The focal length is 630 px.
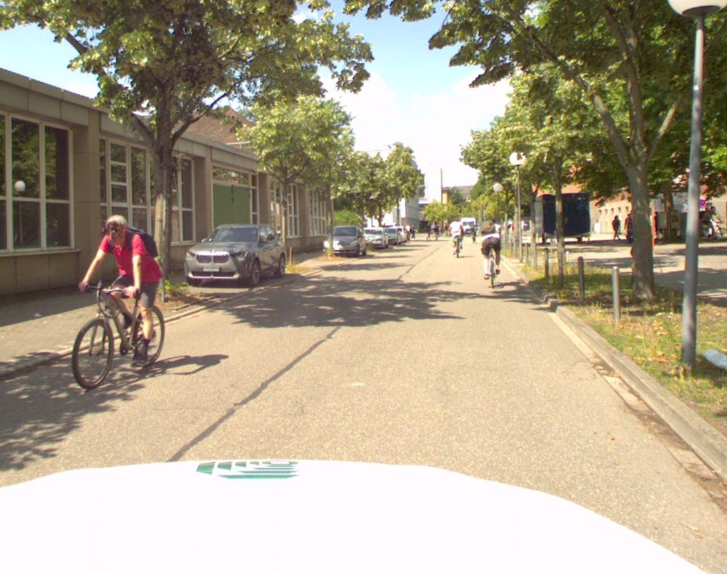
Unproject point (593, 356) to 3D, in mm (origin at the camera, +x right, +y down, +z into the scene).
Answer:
(2510, 743, 7993)

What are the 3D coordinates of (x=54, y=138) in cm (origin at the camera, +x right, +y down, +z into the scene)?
(-816, -380, 1501)

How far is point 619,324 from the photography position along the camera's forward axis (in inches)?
364

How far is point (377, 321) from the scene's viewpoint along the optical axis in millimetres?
10338

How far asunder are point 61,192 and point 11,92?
358 centimetres

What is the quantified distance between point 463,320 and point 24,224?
11.7m

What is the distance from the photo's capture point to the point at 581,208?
39.9m

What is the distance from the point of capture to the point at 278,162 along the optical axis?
67.7 feet

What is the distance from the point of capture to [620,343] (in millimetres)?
7986

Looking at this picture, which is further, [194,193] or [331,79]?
[194,193]

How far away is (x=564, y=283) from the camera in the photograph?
1526 cm

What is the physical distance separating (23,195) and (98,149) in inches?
108

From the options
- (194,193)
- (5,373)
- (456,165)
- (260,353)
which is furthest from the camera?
(456,165)

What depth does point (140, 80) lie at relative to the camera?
9.43 metres

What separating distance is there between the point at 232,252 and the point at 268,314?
4.98 meters

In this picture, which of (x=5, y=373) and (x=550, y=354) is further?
(x=550, y=354)

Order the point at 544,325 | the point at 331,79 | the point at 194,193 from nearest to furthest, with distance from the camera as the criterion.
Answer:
the point at 544,325
the point at 331,79
the point at 194,193

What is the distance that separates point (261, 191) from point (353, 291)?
52.6ft

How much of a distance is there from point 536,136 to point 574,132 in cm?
136

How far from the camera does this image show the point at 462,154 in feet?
125

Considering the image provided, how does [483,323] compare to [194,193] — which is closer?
[483,323]

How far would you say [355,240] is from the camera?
31.7m

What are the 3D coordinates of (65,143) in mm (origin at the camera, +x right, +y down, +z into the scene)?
(-7753, -3629, 14883)
